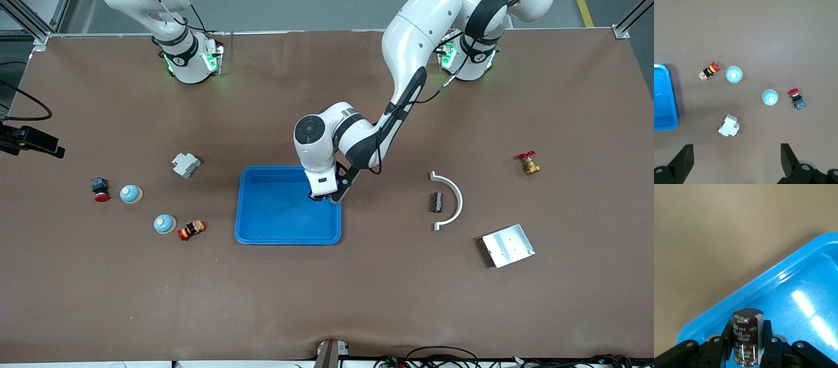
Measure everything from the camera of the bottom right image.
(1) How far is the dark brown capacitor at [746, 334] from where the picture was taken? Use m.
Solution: 0.127 metres
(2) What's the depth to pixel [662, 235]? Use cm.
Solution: 21.8 centimetres
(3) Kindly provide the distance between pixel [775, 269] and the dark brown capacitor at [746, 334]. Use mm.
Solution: 82 millimetres
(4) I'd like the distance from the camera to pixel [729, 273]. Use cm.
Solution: 21.2 centimetres
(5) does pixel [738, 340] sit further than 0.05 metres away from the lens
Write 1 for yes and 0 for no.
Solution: 1
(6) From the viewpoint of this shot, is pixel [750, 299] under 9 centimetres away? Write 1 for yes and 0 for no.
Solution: 0
